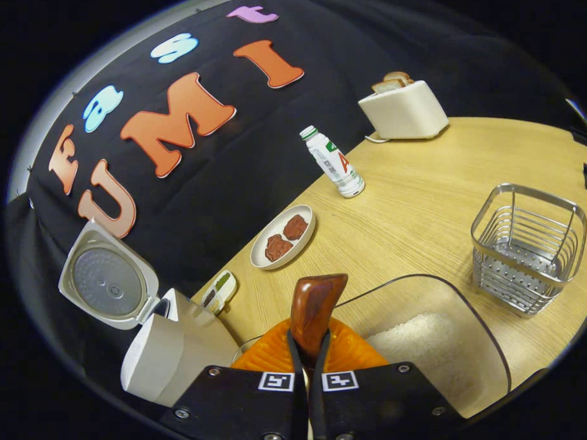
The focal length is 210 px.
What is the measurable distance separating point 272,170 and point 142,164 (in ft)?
1.58

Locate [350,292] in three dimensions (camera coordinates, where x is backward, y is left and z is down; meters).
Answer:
(-0.262, -0.080, 0.116)

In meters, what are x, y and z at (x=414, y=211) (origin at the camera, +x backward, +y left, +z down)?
(-0.277, -0.189, -0.016)

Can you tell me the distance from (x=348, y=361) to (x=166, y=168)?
28.87 inches

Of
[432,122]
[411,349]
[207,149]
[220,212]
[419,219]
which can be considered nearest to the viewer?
[411,349]

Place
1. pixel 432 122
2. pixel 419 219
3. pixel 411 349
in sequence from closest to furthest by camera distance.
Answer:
pixel 411 349, pixel 419 219, pixel 432 122

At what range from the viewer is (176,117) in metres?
0.50

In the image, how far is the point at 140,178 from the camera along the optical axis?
572 mm

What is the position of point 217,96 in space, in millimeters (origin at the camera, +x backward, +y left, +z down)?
(-512, 255, -458)

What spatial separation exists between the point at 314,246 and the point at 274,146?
422 millimetres

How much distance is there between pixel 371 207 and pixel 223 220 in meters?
0.53

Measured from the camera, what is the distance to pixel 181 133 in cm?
53.3

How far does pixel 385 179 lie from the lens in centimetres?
38.9

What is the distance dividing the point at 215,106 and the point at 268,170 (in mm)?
316

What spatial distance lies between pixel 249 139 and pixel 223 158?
0.353ft

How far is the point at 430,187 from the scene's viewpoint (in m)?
0.28

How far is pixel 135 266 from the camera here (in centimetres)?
33.2

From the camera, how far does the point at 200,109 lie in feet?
1.69

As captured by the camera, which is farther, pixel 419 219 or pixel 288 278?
pixel 288 278

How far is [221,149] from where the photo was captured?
0.59 m

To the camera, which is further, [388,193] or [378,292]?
[388,193]

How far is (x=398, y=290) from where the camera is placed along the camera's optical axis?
20.7 cm
